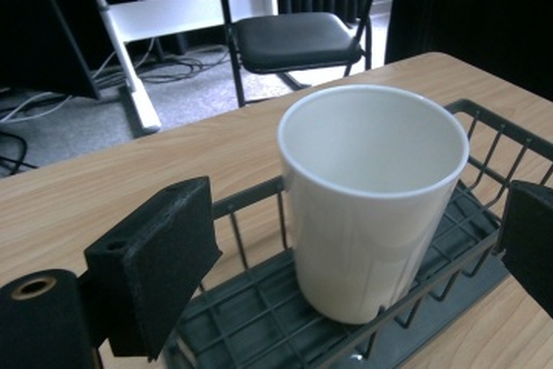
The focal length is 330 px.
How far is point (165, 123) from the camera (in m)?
1.437
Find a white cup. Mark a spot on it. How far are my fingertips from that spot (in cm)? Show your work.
Where the fingertips would meet: pixel (356, 203), depth ≈ 11.2 cm
White cup: pixel (374, 143), depth ≈ 16.6 cm
Forward = object depth − fingertip depth = 16.6 − 11.2 = 5.4 cm
Right of the fingertips ≈ 1.4 cm
Down from the fingertips ≈ -2.7 cm
Distance = √(forward² + right² + down²) = √(5.4² + 1.4² + (-2.7)²) = 6.2 cm
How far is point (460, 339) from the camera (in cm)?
21.8
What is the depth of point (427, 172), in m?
0.151
